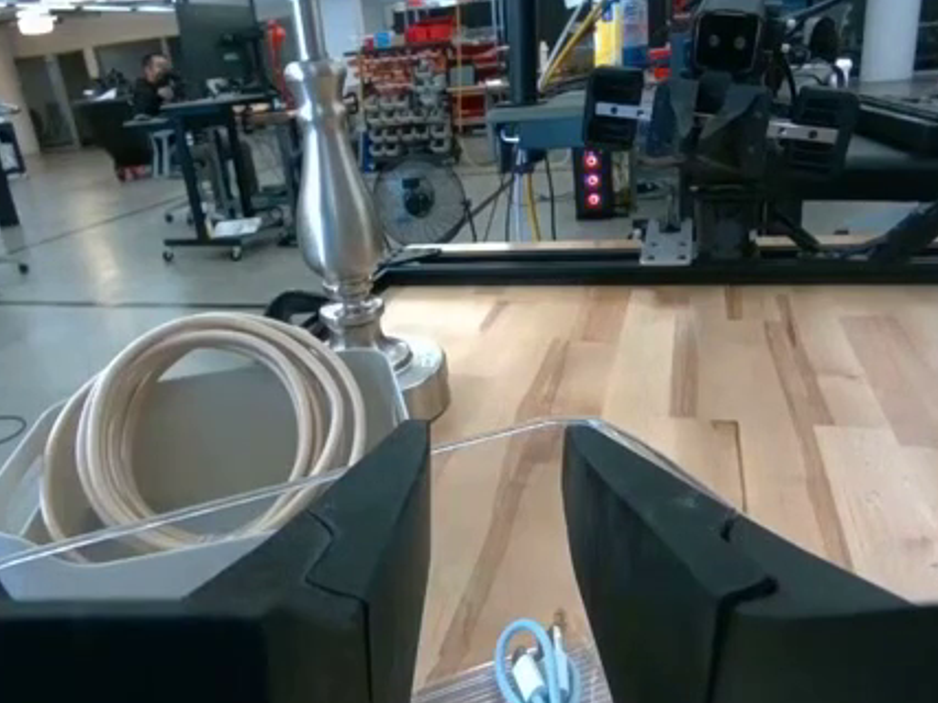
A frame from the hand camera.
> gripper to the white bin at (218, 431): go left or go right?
From what I can see, left.
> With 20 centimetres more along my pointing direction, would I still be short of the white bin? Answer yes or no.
Yes
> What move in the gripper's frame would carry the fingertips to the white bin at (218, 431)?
Shift 12.8 centimetres to the left, 13.0 centimetres down and 24.9 centimetres forward.
